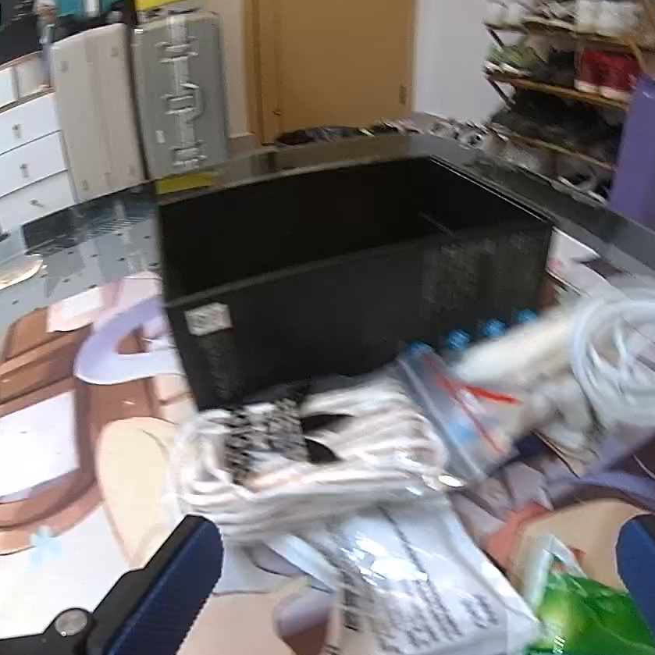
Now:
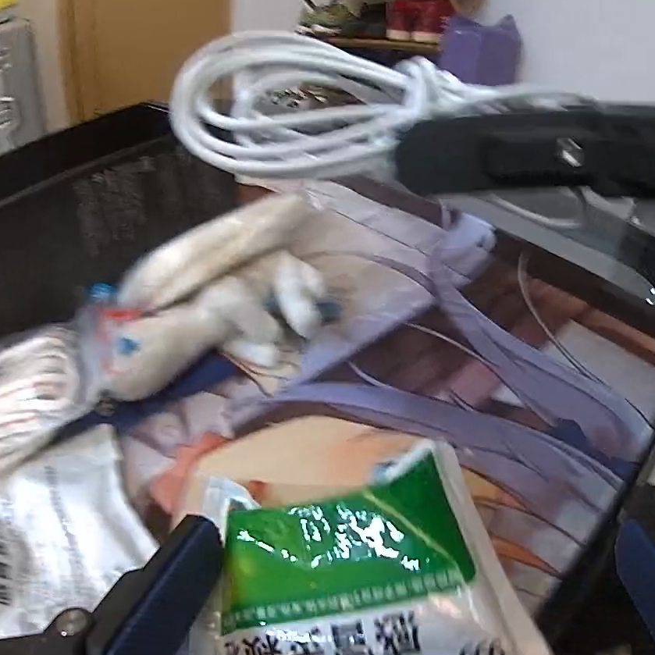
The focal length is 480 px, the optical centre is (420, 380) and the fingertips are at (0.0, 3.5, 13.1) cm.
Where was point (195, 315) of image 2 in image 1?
[534, 401]
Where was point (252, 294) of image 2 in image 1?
[577, 391]
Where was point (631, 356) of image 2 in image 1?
out of view
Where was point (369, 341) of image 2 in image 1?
[649, 440]
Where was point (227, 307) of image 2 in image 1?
[559, 399]
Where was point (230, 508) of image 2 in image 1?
[551, 566]
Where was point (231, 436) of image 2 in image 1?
[550, 508]
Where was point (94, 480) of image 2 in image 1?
[444, 532]
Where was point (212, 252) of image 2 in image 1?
[556, 349]
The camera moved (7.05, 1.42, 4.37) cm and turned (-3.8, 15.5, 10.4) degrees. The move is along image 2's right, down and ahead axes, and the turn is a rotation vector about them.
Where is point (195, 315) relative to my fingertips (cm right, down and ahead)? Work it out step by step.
Same point in image 1: (534, 401)
Lens distortion: too large to triangulate
Depth by eye ≈ 14.6 cm
Right of the camera ≈ -7.5 cm
Down from the camera ≈ -2.2 cm
Offset = (right, down, depth) - fingertips = (-7.5, -2.2, 14.6) - (0.0, 3.5, 13.1) = (-7.5, -5.7, 1.5) cm
Between the fingers? no
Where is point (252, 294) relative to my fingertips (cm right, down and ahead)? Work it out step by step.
Same point in image 1: (577, 391)
Lens distortion: too large to triangulate
Depth by eye ≈ 15.8 cm
Right of the camera ≈ -5.8 cm
Down from the camera ≈ -3.0 cm
Offset = (right, down, depth) - fingertips = (-5.8, -3.0, 15.8) - (0.0, 3.5, 13.1) = (-5.8, -6.5, 2.7) cm
Between the fingers? no
